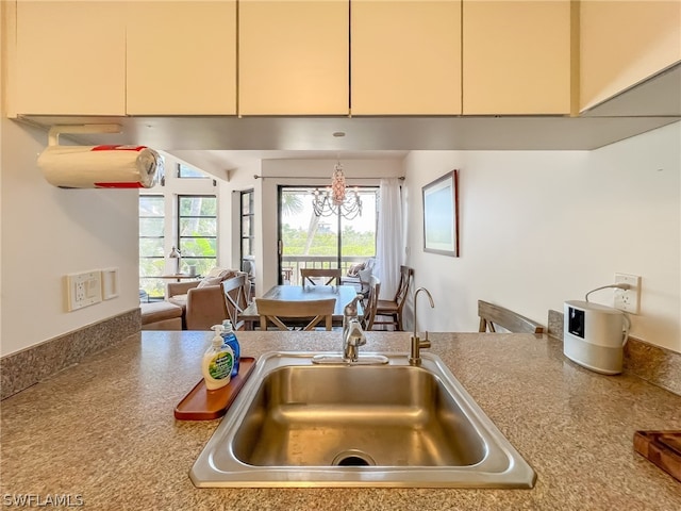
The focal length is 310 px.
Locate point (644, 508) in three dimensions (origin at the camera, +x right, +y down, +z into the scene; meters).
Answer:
(0.47, 0.39, 0.48)

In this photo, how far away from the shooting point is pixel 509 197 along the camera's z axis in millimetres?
1687

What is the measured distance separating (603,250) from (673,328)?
305 mm

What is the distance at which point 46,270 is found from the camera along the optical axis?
2.97ft

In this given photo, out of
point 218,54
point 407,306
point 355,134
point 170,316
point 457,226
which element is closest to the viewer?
point 218,54

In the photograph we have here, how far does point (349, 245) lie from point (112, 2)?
4440mm

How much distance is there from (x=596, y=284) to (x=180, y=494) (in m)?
1.35

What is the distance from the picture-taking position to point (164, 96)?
33.4 inches

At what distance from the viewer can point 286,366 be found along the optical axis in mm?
1038

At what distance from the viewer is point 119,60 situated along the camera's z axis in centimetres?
84

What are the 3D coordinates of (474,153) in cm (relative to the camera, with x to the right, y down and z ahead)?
(92, -70, 216)

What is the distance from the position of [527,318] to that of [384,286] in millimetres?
3247

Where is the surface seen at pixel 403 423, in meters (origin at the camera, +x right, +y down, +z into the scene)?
(0.20, 0.53, 0.99)

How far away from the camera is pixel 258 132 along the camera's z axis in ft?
3.29

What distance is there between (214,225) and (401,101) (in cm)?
566

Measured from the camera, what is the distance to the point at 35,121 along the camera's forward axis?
877mm

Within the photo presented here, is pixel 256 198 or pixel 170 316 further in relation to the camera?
pixel 256 198

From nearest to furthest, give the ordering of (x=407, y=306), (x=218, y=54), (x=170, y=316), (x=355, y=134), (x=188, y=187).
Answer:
1. (x=218, y=54)
2. (x=355, y=134)
3. (x=170, y=316)
4. (x=407, y=306)
5. (x=188, y=187)

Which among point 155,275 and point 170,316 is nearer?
point 170,316

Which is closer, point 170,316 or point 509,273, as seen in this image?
point 509,273

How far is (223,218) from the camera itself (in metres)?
5.69

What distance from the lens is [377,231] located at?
16.1ft

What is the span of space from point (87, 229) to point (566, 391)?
1.55 m
